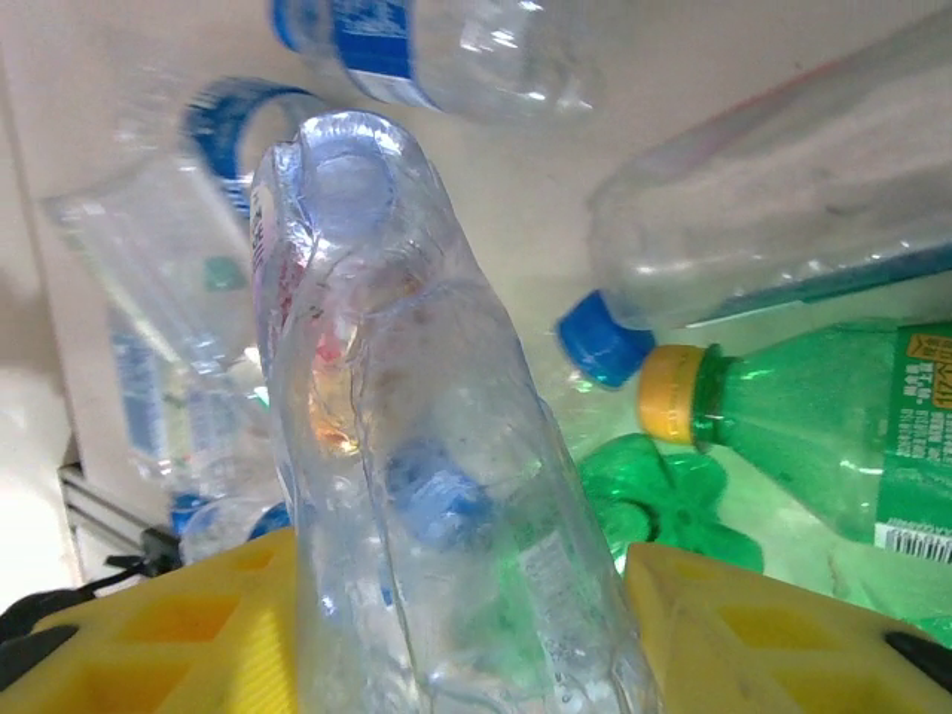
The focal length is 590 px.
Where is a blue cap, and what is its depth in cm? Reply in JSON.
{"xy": [610, 350], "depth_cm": 18.2}
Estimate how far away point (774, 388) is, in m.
0.145
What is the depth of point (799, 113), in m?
0.133
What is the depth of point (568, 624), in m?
0.078
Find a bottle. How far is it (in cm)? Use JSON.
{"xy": [448, 512], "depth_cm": 8.2}
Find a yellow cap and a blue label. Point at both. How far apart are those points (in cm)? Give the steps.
Yellow cap: at (670, 371), depth ≈ 16.4 cm
Blue label: at (216, 118), depth ≈ 24.0 cm
Difference in the image plane ≈ 19.1 cm
Depth difference = 24.0 - 16.4 = 7.6 cm
Straight-line distance = sqrt(difference in the image plane^2 + depth difference^2) = sqrt(19.1^2 + 7.6^2) = 20.6 cm
